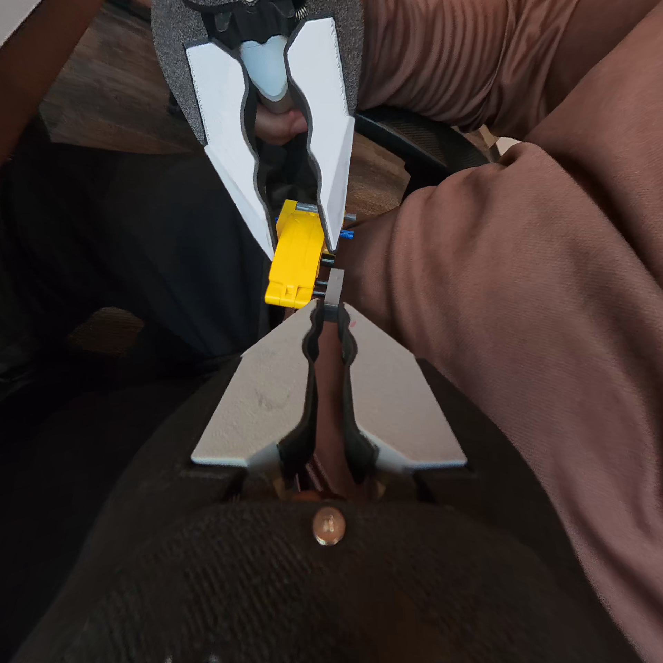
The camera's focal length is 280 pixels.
closest between the surface at [655, 386] and the yellow toy-brick assembly near [292, 261]	the surface at [655, 386]
the surface at [82, 233] distance from lens	28 cm
the surface at [324, 197] camera depth	14 cm
the surface at [111, 383] depth estimate	23 cm
the surface at [310, 60] depth from viewpoint	13 cm
